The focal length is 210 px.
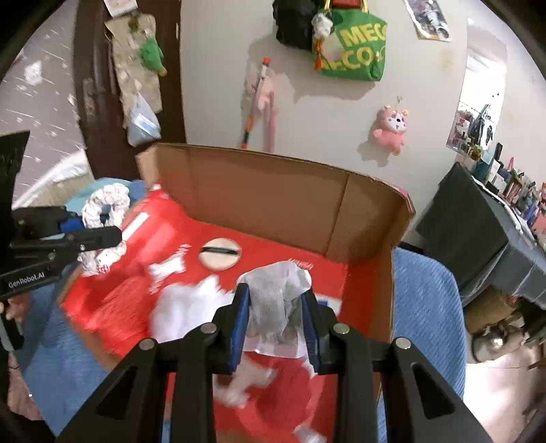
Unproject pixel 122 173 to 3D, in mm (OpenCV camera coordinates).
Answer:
(-935, -393, 1008)

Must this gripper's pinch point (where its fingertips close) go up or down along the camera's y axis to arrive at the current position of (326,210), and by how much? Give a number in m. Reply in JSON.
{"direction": "up", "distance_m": 0.068}

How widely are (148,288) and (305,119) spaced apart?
1.138 meters

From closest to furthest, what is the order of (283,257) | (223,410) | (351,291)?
(223,410) → (351,291) → (283,257)

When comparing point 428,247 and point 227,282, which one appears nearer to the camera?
point 227,282

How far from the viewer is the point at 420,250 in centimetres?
121.2

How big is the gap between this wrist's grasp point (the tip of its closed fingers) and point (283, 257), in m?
0.163

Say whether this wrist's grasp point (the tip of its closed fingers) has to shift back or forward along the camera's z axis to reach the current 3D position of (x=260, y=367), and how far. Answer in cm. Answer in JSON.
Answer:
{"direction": "forward", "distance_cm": 5.7}

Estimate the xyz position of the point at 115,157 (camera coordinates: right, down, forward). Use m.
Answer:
(-0.937, -0.470, 0.915)

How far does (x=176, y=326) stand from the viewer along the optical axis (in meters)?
0.145

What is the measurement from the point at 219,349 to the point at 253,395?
0.483 feet

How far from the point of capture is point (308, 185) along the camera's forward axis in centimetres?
22.9

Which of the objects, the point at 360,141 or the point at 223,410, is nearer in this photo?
the point at 223,410

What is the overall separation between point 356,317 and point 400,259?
0.150 m

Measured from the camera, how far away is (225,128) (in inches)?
49.87

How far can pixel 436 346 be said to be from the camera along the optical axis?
18.9cm

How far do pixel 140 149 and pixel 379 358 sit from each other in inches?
58.40

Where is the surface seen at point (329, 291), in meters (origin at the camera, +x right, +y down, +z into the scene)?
(0.073, 0.071, 0.257)

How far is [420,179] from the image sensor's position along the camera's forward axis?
3.130ft

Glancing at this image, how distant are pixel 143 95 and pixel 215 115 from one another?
529 millimetres

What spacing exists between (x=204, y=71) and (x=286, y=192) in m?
1.361

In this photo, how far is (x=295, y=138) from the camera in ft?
3.724

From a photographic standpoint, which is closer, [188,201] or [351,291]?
[351,291]

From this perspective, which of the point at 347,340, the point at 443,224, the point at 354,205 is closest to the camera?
the point at 347,340

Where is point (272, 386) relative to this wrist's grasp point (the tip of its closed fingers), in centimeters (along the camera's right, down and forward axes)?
(-0.2, 10.3, 2.9)

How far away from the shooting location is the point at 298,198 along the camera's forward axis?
0.808ft

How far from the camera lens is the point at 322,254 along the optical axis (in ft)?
0.960
